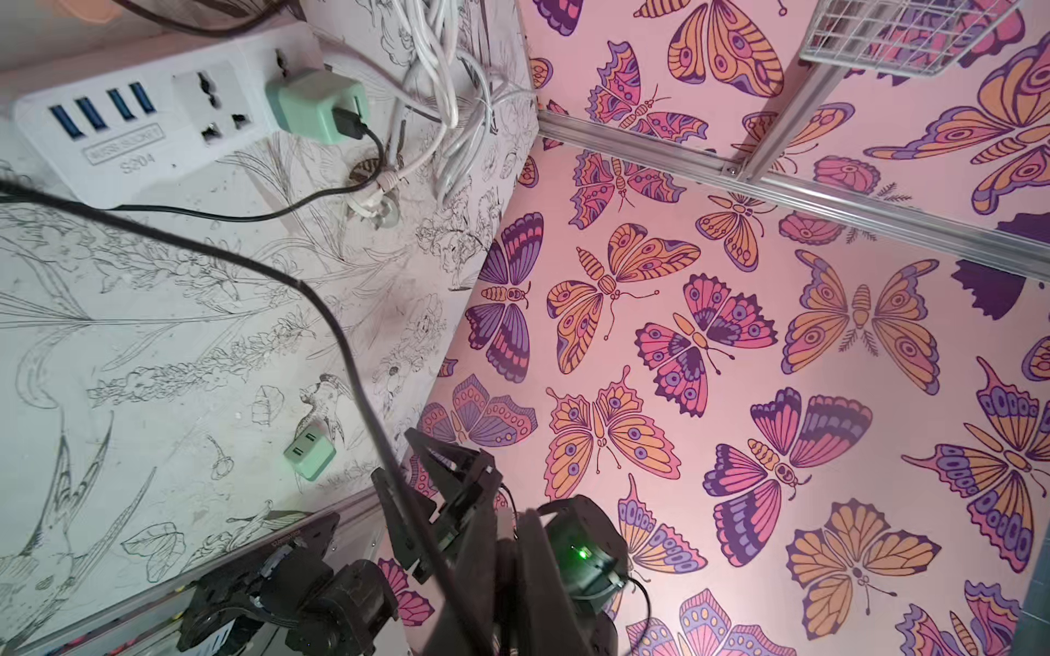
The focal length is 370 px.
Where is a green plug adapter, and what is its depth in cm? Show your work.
Pixel: (311, 452)
Endpoints: (294, 439), (326, 466)
Span in the image = √((326 − 294)² + (466 − 439)²) = 42 px
Real span ≈ 4.6 cm
Distance = focal length × real span ÷ span in the image = 370 × 4.6 ÷ 42 = 40.5 cm
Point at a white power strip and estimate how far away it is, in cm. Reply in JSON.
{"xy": [129, 115], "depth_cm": 17.6}
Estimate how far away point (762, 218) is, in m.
0.674
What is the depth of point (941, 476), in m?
0.565
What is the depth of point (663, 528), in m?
0.636
